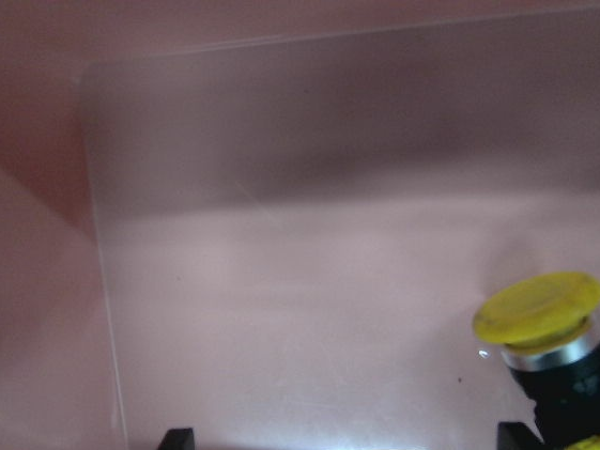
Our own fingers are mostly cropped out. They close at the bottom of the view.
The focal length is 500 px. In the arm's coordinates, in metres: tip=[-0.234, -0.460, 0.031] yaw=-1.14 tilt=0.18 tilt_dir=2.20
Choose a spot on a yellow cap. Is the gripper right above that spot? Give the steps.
Yellow cap: pixel (542, 309)
Going straight down, the gripper lands at: (351, 397)
Gap right in the image ≈ 0.058 m
Gap up in the image ≈ 0.044 m
Image right, in the arm's axes = (cos(yaw), sin(yaw)) = (cos(-1.14), sin(-1.14)) = (0.418, -0.909)
Image up, in the arm's axes = (-sin(yaw), cos(yaw)) = (0.909, 0.418)
Move = gap right * image right + gap up * image up = 0.058 * (0.418, -0.909) + 0.044 * (0.909, 0.418) = (0.064, -0.034) m
New position = tip + move = (-0.234, -0.460) + (0.064, -0.034) = (-0.170, -0.494) m
Distance to move = sqrt(0.064^2 + (-0.034)^2) = 0.072 m
Lined up (within 0.02 m)? 0.072 >= 0.02, so no
